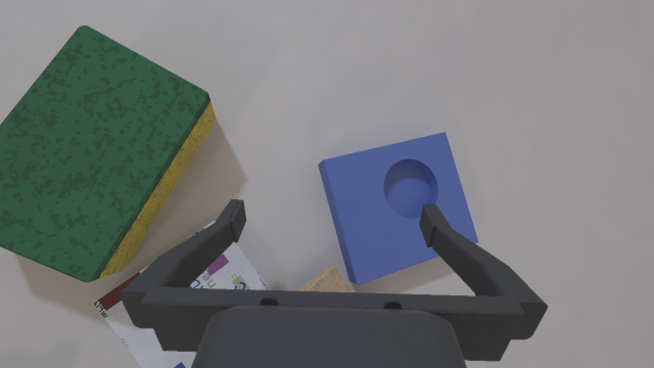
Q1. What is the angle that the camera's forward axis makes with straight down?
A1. 16°.

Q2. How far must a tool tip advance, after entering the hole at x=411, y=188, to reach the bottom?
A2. 10 mm.

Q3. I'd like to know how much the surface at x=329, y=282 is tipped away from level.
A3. 8°.

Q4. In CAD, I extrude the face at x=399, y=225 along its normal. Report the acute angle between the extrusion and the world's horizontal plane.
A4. 90°.

